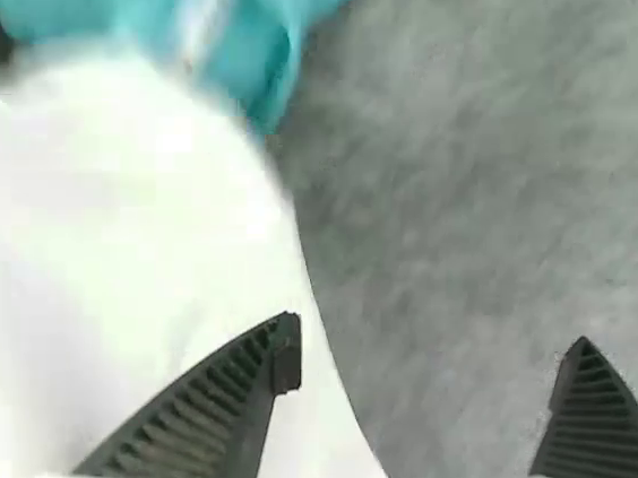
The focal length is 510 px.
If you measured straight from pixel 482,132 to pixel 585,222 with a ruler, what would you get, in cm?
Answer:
6cm
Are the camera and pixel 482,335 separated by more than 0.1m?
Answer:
yes
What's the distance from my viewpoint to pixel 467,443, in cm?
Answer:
24cm
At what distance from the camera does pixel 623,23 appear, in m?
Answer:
0.20m
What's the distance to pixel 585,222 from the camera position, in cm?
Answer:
22cm
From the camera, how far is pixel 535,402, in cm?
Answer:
24cm
